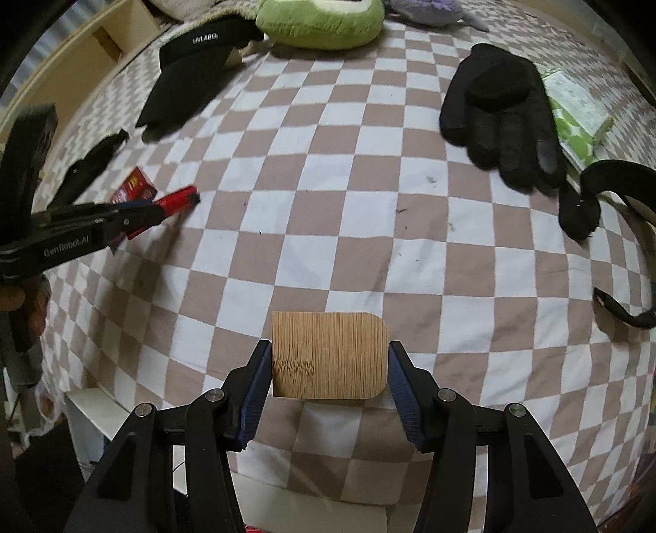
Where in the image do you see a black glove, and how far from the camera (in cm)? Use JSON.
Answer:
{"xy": [499, 110], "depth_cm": 15.8}

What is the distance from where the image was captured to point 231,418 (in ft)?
0.226

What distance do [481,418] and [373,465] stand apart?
100 mm

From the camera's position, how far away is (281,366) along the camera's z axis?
0.113 m

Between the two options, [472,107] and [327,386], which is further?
[472,107]

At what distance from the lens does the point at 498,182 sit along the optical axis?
16.4cm

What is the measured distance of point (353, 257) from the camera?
16.8 centimetres

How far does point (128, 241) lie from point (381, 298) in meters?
0.267

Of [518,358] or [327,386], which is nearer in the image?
[327,386]

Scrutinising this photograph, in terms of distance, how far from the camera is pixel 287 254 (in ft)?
0.577

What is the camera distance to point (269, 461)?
14.0 cm

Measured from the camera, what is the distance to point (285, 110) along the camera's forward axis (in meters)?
0.214

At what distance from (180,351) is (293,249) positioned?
0.122 m

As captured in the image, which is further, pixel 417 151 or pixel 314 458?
pixel 417 151

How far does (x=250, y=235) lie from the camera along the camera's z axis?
7.27 inches

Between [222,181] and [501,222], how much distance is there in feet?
0.777

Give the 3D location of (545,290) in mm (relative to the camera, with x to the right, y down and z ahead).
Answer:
(160, 7, 139)

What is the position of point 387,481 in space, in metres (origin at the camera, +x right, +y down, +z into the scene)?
(0.037, 0.133, 0.127)
